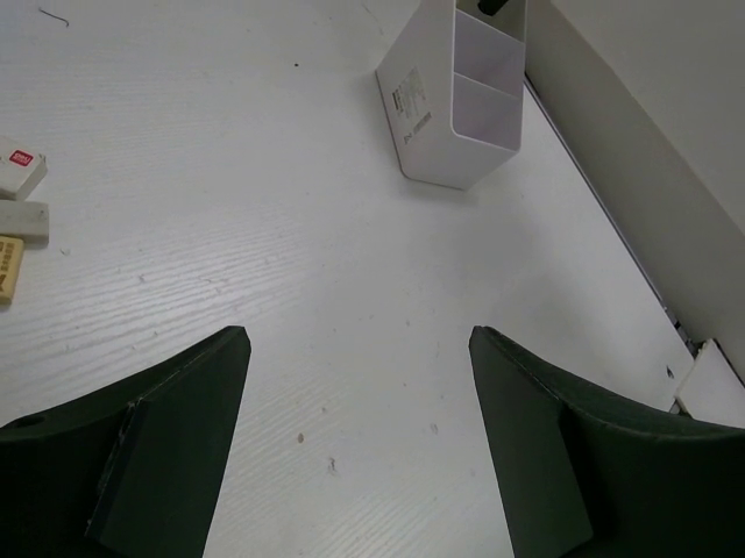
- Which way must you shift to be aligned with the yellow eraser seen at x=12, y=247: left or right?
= left
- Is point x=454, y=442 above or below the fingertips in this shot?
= below
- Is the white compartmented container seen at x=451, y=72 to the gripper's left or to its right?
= right
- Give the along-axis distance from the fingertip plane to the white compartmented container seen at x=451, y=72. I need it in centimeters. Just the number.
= 29.9
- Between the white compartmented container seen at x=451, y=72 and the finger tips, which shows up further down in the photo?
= the finger tips
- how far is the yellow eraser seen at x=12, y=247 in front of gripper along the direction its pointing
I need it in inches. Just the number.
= 3.1
